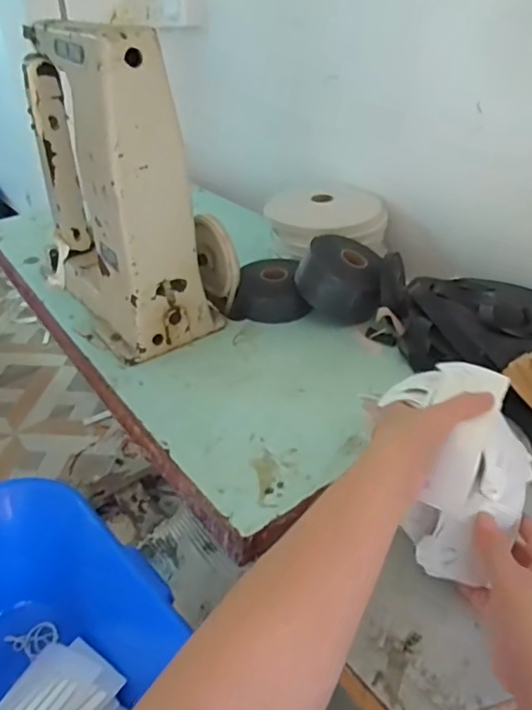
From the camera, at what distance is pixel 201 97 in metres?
1.25

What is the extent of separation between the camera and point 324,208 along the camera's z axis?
0.93 m

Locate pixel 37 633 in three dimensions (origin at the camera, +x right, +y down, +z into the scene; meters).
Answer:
(-0.297, 0.357, 0.742)

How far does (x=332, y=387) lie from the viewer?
68.3 cm

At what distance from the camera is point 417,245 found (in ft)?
3.18

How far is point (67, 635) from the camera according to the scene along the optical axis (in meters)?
0.75

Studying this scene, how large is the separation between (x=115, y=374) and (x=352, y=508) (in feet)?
1.44

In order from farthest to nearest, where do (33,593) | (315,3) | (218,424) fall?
1. (315,3)
2. (33,593)
3. (218,424)

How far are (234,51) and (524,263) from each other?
32.80 inches

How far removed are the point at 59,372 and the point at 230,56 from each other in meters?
1.18

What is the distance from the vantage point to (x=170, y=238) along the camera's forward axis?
27.88 inches

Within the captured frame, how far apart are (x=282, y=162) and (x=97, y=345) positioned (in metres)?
0.81

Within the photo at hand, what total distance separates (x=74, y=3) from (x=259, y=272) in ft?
2.55

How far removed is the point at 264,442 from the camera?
62.0 cm

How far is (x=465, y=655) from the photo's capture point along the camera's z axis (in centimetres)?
43.9

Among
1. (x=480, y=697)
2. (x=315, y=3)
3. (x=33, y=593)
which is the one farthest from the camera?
(x=315, y=3)

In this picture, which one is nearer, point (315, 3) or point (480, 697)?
point (480, 697)

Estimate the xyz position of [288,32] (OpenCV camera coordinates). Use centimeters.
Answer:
(5.2, -74.9, 122.1)

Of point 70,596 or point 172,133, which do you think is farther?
point 70,596

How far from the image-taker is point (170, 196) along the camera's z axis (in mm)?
684

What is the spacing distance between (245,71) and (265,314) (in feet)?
2.45

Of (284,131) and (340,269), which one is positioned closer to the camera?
(340,269)

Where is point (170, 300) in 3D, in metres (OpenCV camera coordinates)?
(-0.130, -0.076, 0.744)
